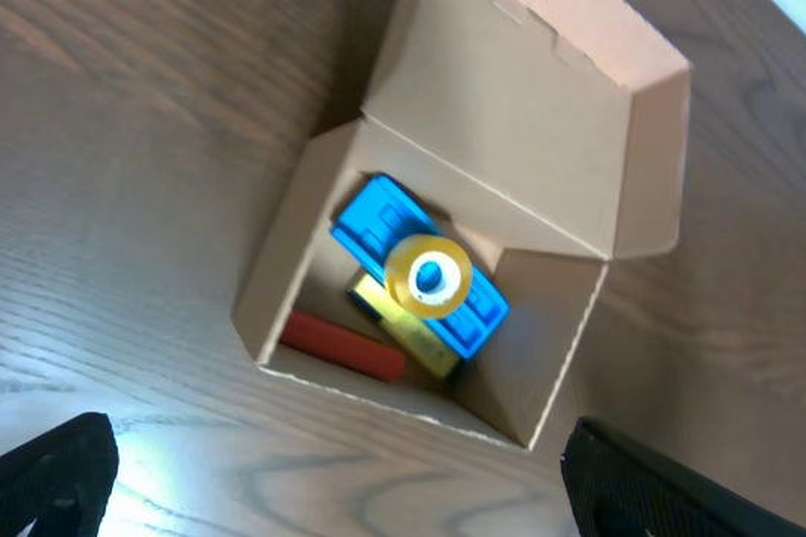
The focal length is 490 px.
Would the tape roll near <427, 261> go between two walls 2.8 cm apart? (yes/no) No.
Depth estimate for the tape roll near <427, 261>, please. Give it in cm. Estimated at 32.1 cm.
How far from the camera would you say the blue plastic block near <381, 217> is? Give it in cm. Maybe 32.7 cm.
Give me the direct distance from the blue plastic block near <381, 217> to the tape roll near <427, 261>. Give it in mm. ~43 mm
